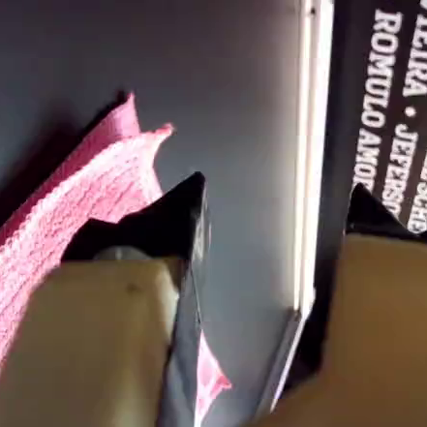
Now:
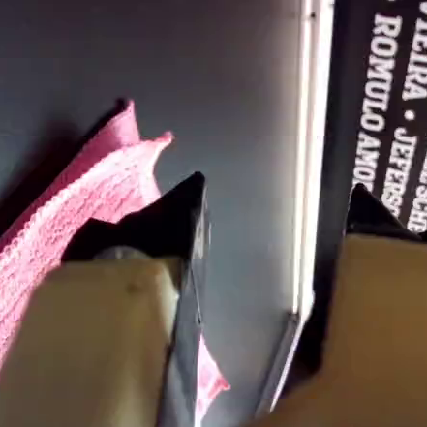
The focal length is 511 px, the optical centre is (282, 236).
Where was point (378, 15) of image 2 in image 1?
[378, 11]
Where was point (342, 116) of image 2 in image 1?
[342, 115]
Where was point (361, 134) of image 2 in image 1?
[362, 130]
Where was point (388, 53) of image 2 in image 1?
[389, 49]
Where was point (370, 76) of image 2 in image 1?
[370, 72]
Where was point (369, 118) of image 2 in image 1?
[369, 115]
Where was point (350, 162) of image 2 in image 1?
[351, 160]
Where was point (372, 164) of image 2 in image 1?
[372, 160]
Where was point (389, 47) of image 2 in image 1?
[389, 43]
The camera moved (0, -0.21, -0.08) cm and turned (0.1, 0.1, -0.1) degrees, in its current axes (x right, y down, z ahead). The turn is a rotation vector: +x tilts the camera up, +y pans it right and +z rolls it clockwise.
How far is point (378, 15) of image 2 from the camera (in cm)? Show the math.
Match in image 1: (378, 11)
Lens distortion: small
With the camera's turn undone = (378, 11) rotated by (-0.1, -0.1, 0.1) degrees = (377, 12)
Shift in y = 12 - 15 = -3 px, too small to triangulate
Depth by eye ~ 53.9 cm
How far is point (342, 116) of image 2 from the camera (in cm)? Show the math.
Match in image 1: (342, 115)
Lens distortion: small
With the camera's turn undone = (342, 115) rotated by (-0.1, -0.1, 0.1) degrees = (341, 116)
Shift in x = 341 - 342 = -1 px, too small to triangulate
Depth by eye ~ 64.9 cm
